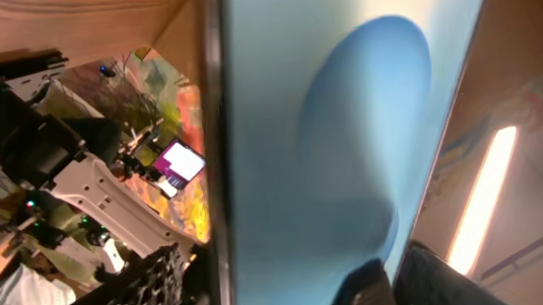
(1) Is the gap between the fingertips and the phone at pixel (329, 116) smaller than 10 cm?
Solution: yes
